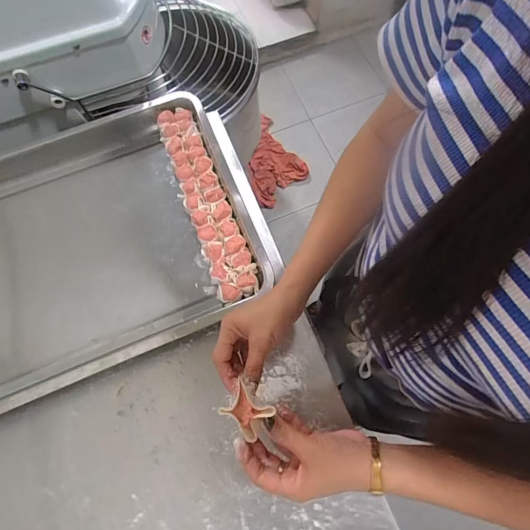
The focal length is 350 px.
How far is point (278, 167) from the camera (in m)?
1.540
